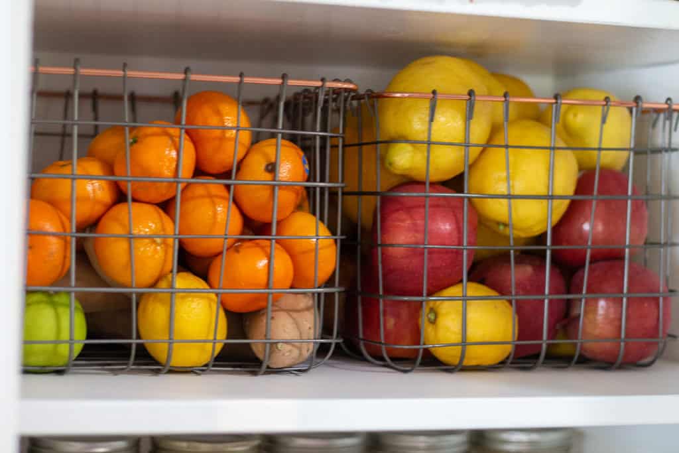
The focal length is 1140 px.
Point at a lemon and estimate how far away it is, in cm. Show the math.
Pixel: (364, 170)
Opposite edges: (363, 104), (365, 229)
Span in pixels = √((365 − 363)² + (229 − 104)²) = 125 px
True span ≈ 10.7 cm
Distance from the camera = focal length × true span / span in pixels = 1140 × 10.7 / 125 = 97.6 cm
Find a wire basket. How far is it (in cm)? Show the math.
Pixel: (129, 299)
Opposite edges: (126, 65), (235, 369)
Span in pixels = √((235 − 126)² + (369 − 65)²) = 323 px
True span ≈ 25.0 cm
Distance from the camera = focal length × true span / span in pixels = 1140 × 25.0 / 323 = 88.2 cm
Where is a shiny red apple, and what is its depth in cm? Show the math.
Pixel: (412, 233)
Opposite edges: (402, 294), (439, 185)
Span in pixels = √((439 − 402)² + (294 − 185)²) = 115 px
True span ≈ 9.2 cm
Distance from the camera = focal length × true span / span in pixels = 1140 × 9.2 / 115 = 91.2 cm
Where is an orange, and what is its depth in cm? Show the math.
Pixel: (84, 190)
Opposite edges: (32, 184), (117, 195)
Span in pixels = √((117 − 32)² + (195 − 184)²) = 86 px
True span ≈ 6.4 cm
Distance from the camera = focal length × true span / span in pixels = 1140 × 6.4 / 86 = 84.8 cm
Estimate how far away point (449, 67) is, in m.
0.936
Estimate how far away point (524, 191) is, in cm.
92.3
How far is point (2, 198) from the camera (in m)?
0.723
